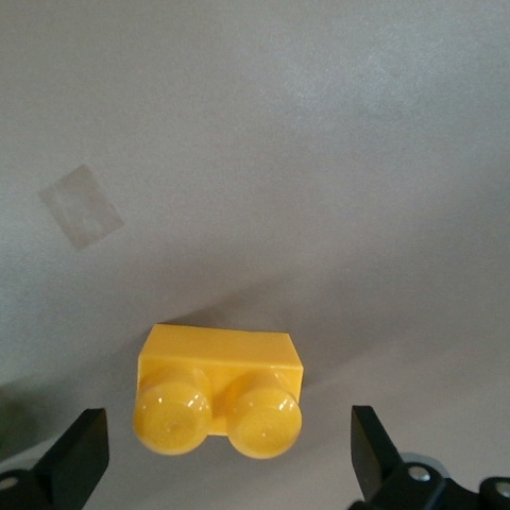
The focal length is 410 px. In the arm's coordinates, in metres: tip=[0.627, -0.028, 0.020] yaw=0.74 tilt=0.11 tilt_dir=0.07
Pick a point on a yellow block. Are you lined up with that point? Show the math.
Yellow block: pixel (220, 391)
Going straight down, the gripper lands at: (231, 415)
Error right in the image ≈ -0.004 m
Error up in the image ≈ 0.013 m
Image right, in the arm's axes = (cos(yaw), sin(yaw)) = (cos(0.74), sin(0.74)) = (0.738, 0.674)
Image up, in the arm's axes = (-sin(yaw), cos(yaw)) = (-0.674, 0.738)
Move = error right × image right + error up × image up = -0.004 × (0.738, 0.674) + 0.013 × (-0.674, 0.738) = (-0.012, 0.007) m
Target = tip + move = (0.627, -0.028) + (-0.012, 0.007) = (0.615, -0.021) m
Length of the move = √((-0.012)² + 0.007²) = 0.014 m
Lined up (within 0.02 m)? 0.014 < 0.02, so yes
